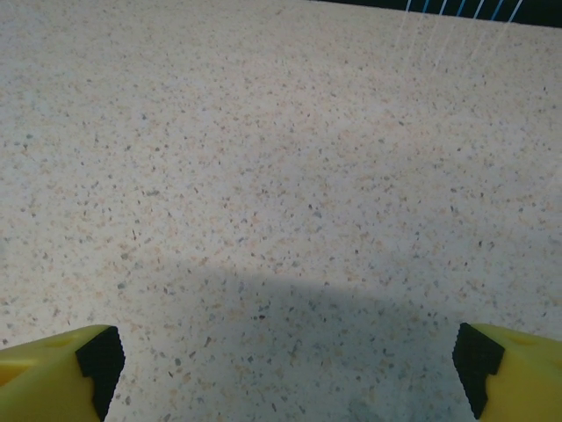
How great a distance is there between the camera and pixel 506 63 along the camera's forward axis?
30.4cm

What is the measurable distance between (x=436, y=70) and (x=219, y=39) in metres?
0.20

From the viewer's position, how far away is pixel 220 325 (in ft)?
0.54

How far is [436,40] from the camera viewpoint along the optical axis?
325 millimetres

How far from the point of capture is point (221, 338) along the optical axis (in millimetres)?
162

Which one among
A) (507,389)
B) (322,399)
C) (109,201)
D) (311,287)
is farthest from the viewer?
(109,201)

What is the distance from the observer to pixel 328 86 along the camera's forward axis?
0.28 meters

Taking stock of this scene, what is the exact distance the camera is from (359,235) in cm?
19.7

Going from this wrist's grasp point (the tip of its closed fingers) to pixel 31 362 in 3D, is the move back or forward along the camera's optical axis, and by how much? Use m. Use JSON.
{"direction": "back", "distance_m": 0.024}

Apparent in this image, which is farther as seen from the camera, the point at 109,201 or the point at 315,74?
the point at 315,74

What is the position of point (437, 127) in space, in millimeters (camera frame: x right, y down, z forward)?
(115, -64, 252)

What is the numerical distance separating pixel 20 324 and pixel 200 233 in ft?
0.31

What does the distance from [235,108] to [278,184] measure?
81 mm

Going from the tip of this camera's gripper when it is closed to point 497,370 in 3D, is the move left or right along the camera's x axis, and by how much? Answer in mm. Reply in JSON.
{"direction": "right", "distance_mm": 46}

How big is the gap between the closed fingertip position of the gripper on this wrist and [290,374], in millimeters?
71

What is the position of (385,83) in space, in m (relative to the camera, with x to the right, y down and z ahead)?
(0.085, -0.108, 0.282)

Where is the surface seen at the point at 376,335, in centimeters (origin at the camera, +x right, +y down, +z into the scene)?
(4.5, 5.8, 16.4)

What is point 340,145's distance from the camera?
23.9 cm

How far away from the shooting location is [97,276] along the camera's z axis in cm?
17.9

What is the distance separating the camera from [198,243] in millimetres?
191

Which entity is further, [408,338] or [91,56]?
[91,56]

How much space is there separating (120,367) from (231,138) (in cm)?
17.6

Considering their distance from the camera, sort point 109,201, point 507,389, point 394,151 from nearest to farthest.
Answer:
point 507,389
point 109,201
point 394,151

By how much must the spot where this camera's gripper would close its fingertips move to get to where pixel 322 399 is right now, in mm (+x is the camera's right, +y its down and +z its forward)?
(16, 45, 55)

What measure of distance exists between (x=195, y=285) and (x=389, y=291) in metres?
0.10

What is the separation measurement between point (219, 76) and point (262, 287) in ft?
0.62

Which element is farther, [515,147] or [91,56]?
[91,56]
